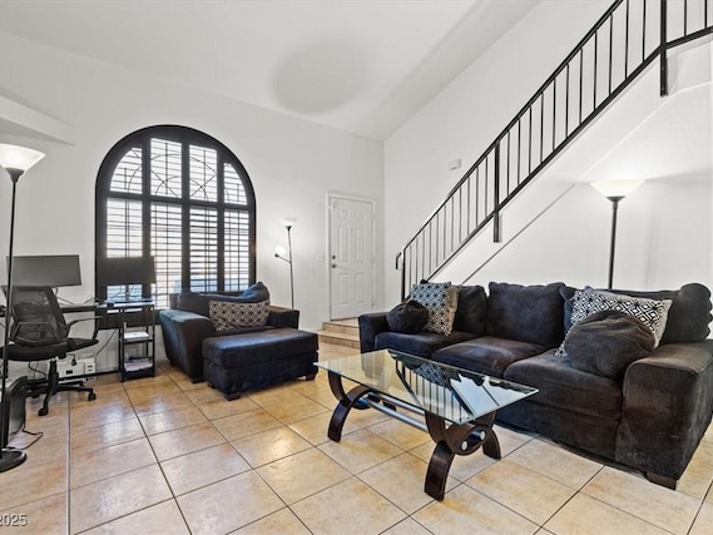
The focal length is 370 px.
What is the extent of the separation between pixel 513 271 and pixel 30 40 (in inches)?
211

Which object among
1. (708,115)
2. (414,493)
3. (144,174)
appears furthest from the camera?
(144,174)

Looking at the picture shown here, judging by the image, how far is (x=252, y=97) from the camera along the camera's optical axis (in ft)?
16.1

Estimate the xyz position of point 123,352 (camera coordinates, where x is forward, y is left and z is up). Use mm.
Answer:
(3644, 2293, -839)

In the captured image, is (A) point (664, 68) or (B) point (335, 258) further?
(B) point (335, 258)

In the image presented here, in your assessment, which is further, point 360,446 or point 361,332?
point 361,332

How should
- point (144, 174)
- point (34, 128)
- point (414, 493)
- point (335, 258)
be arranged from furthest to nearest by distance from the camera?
1. point (335, 258)
2. point (144, 174)
3. point (34, 128)
4. point (414, 493)

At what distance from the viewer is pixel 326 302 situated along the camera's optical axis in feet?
18.9

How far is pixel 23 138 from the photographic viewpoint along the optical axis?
3.54m

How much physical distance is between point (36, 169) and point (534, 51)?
5.67m

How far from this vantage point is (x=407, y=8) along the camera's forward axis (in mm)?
4163

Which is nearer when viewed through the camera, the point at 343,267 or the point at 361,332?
the point at 361,332

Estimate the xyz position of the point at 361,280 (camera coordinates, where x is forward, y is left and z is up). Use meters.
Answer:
(6.26, -0.08, -0.21)

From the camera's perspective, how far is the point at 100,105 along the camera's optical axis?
395 cm

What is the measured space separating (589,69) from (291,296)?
14.9 ft

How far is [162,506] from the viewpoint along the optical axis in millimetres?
1703

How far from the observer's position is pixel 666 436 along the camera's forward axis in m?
1.83

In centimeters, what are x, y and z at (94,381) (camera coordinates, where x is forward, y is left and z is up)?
(359, 254, -110)

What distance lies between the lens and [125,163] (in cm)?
414

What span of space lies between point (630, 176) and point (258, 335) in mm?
3583

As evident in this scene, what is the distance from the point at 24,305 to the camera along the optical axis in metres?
2.81

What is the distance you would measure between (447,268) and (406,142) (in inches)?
110

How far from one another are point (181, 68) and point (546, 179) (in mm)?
4121
